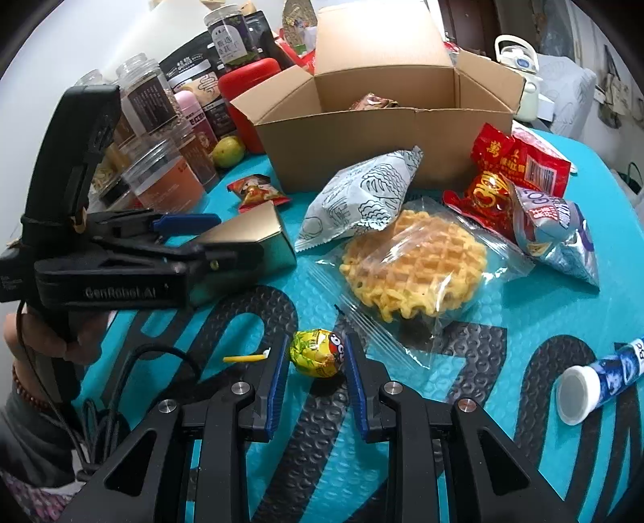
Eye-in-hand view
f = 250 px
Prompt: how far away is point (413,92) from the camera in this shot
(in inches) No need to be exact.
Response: 12 in

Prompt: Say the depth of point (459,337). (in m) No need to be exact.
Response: 0.12 m

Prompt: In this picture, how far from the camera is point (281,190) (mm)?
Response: 273 mm

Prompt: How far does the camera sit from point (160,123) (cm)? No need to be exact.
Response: 23 cm

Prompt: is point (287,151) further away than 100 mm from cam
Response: yes

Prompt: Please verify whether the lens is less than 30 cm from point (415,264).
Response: yes

